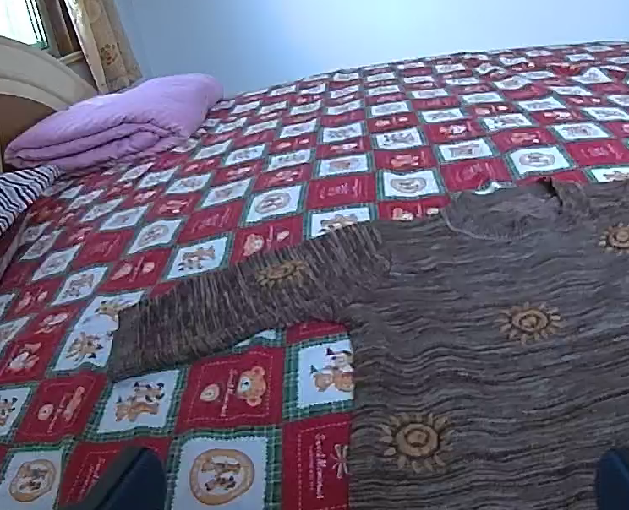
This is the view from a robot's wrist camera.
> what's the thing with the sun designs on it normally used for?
wearing to keep warm
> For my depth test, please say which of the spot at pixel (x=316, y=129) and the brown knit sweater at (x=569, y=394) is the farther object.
The spot at pixel (x=316, y=129)
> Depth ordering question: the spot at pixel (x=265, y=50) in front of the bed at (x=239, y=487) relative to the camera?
No
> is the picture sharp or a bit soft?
it's a bit soft and grainy, though the main patterns are still easy to make out.
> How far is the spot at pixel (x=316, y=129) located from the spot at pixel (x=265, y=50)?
Around 1401 millimetres
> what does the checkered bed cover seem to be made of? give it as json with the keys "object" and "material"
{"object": "checkered bed cover", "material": "fabric"}
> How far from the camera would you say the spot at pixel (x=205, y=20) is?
Around 2152 millimetres
